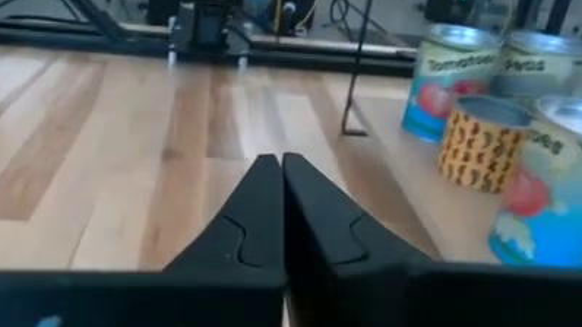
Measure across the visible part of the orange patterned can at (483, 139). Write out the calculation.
Actual size: about 7.8 cm
Opposite edges: (470, 186), (495, 98)
Size in the image = sqrt((495 - 470)^2 + (186 - 98)^2) = 91 px
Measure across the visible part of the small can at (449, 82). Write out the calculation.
Actual size: about 10.9 cm
Opposite edges: (433, 140), (466, 27)
Size in the image = sqrt((466 - 433)^2 + (140 - 27)^2) = 118 px
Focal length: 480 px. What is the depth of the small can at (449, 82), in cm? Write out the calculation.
Depth = focal length * actual size / size in the image = 480 * 10.9 / 118 = 44.3 cm
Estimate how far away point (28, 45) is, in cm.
72.7
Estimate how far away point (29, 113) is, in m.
0.52
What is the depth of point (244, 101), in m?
0.61
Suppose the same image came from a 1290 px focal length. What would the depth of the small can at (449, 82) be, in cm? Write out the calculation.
Depth = focal length * actual size / size in the image = 1290 * 10.9 / 118 = 119.2 cm
